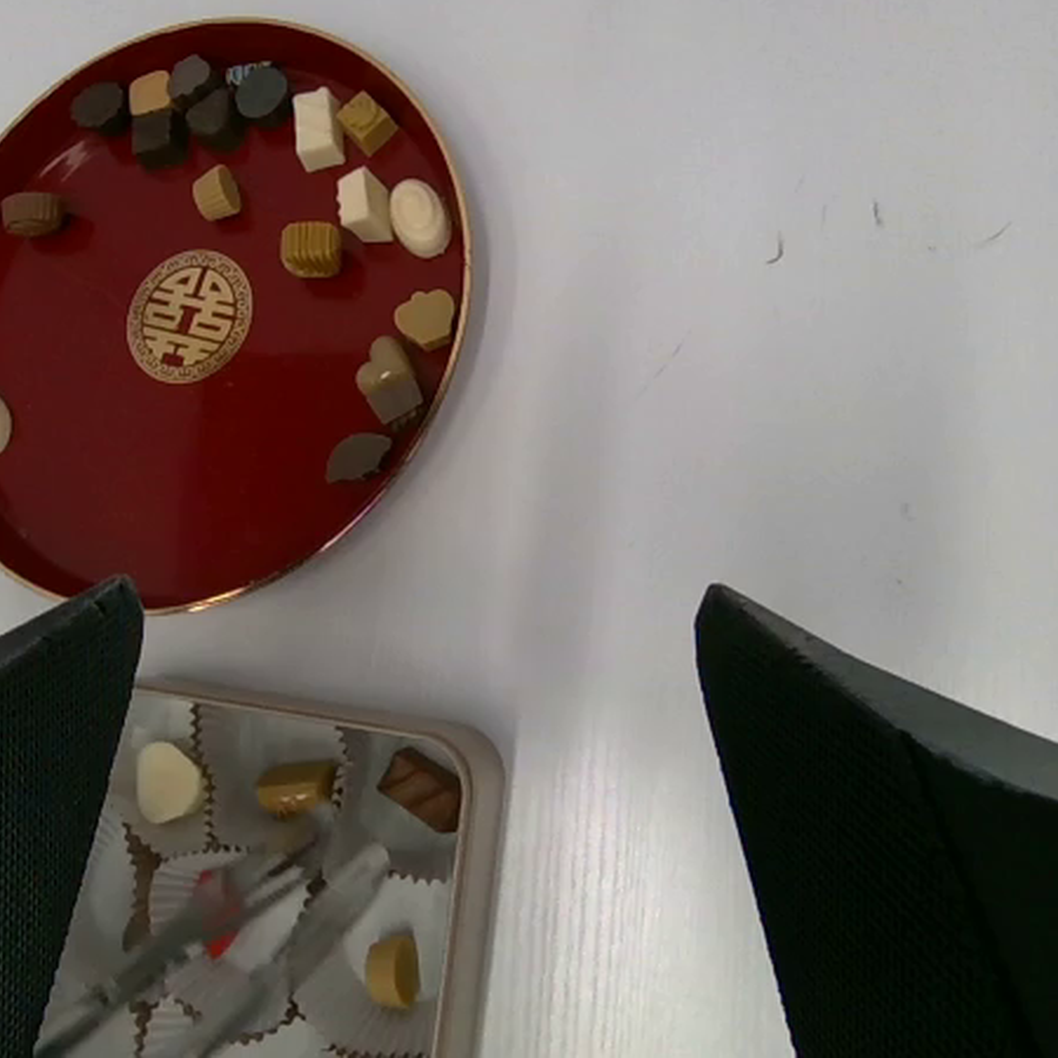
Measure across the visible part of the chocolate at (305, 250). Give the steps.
Actual size ≈ 2.8 cm
Edge pixels: (280, 250), (339, 250)
Size in the image = 339 − 280 = 59 px
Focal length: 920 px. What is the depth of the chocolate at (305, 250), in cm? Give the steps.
Distance = focal length × actual size / size in the image = 920 × 2.8 / 59 = 43.7 cm
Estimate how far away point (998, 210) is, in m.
0.368
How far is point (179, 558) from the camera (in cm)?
43.5
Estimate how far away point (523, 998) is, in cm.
36.0
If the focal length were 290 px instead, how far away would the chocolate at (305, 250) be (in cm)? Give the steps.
Distance = focal length × actual size / size in the image = 290 × 2.8 / 59 = 13.8 cm
